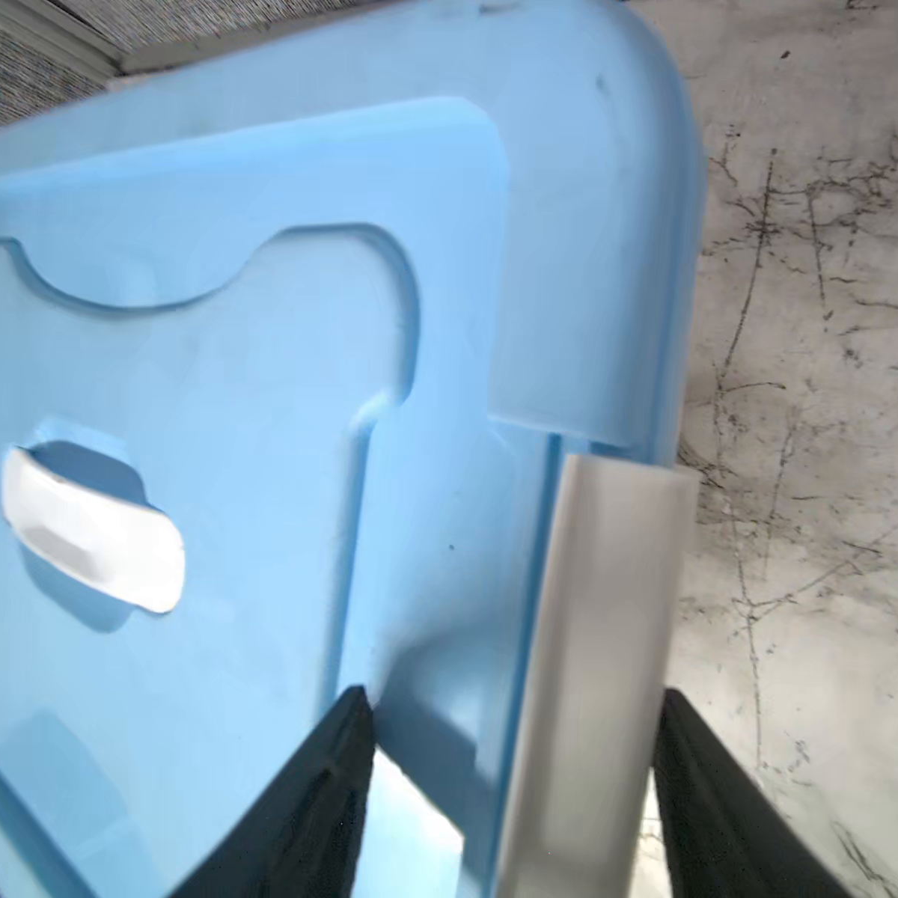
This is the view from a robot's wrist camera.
Question: Quick sanity check: is the blue lid at pixel <307, 282> closer than 0.2 meters to the end effector tips? Return JSON.
Answer: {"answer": true}

